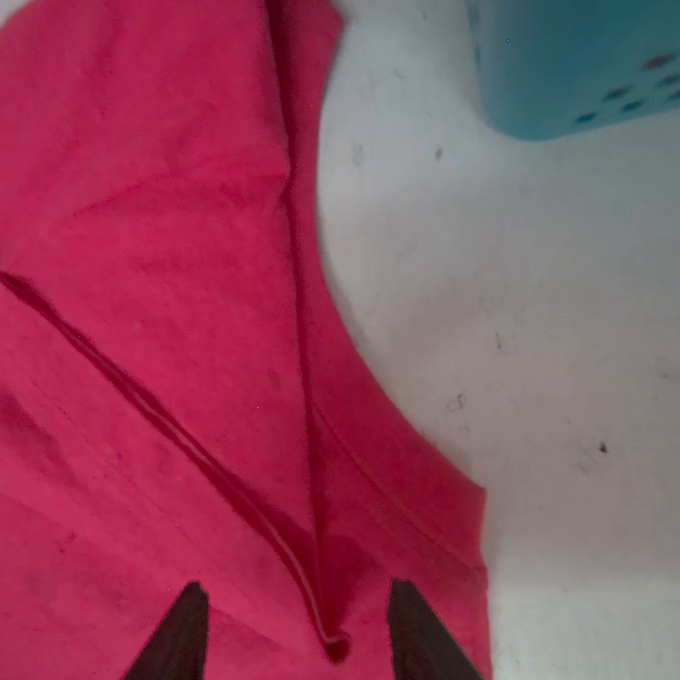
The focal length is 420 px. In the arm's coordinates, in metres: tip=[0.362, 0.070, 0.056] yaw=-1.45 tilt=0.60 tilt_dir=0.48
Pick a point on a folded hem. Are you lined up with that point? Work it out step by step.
Folded hem: pixel (325, 635)
Spot straight below the gripper: (322, 544)
Error right in the image: about 0.001 m
Error up in the image: about -0.026 m
Image right, in the arm's axes = (cos(yaw), sin(yaw)) = (cos(-1.45), sin(-1.45)) = (0.121, -0.993)
Image up, in the arm's axes = (-sin(yaw), cos(yaw)) = (0.993, 0.121)
Move = error right * image right + error up * image up = 0.001 * (0.121, -0.993) + (-0.026) * (0.993, 0.121) = (-0.026, -0.004) m
Goal = tip + move = (0.362, 0.070) + (-0.026, -0.004) = (0.336, 0.066) m
Length of the move = sqrt((-0.026)^2 + (-0.004)^2) = 0.026 m
Lined up (within 0.02 m)? 0.026 >= 0.02, so no
